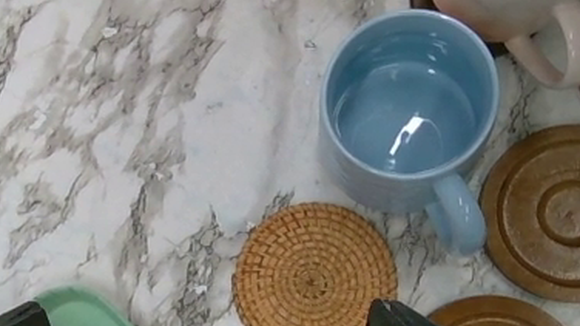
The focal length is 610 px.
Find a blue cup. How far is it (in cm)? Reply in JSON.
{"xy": [411, 84], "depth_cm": 37.7}
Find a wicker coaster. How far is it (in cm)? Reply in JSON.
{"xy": [315, 263], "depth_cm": 39.9}
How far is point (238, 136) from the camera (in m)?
0.42
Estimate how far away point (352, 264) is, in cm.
39.4
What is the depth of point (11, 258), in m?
0.45
